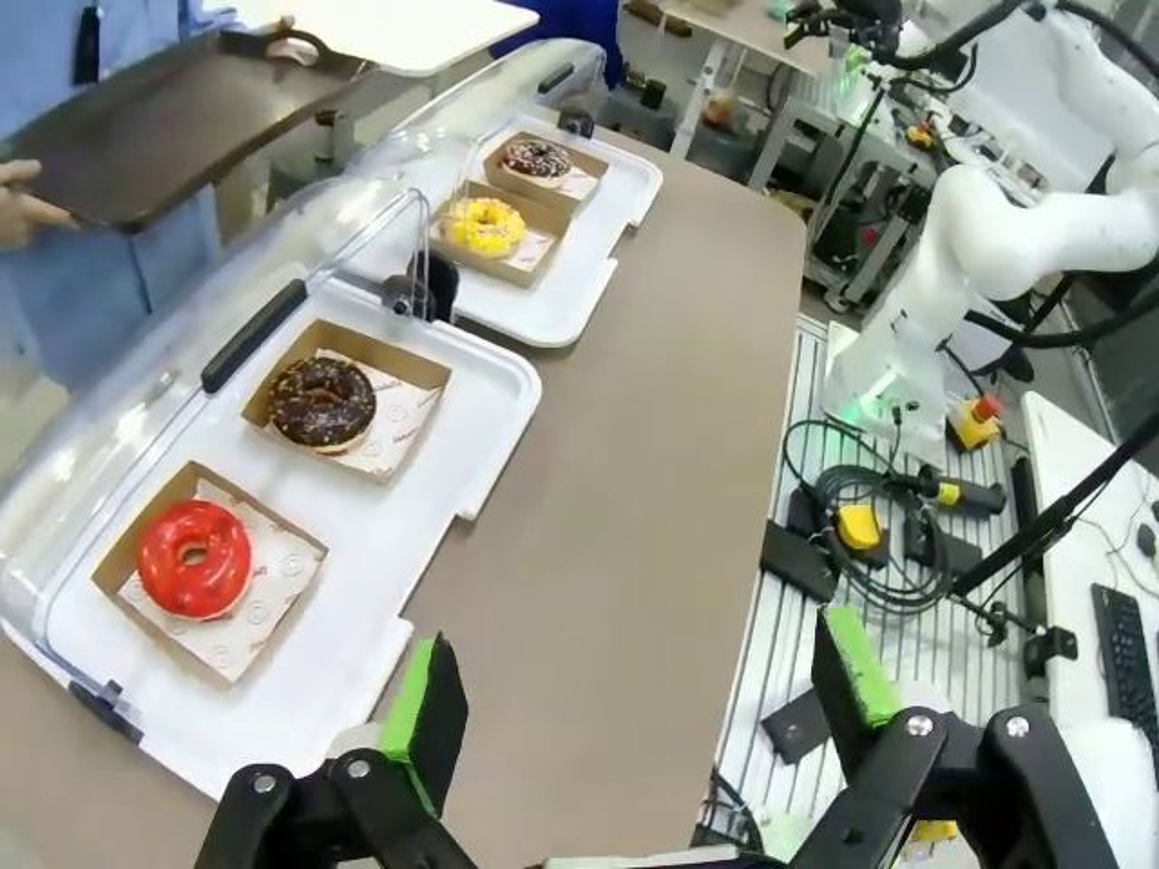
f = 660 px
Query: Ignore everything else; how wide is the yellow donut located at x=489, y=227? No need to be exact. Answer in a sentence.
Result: The width of the yellow donut located at x=489, y=227 is 0.09 m.
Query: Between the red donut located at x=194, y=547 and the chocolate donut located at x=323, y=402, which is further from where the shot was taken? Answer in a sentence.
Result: Between the chocolate donut located at x=323, y=402 and the red donut located at x=194, y=547, the greater distance from the camera belongs to the chocolate donut.
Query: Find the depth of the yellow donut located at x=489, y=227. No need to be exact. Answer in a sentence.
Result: The z-distance from the camera to the yellow donut located at x=489, y=227 is 0.71 m.
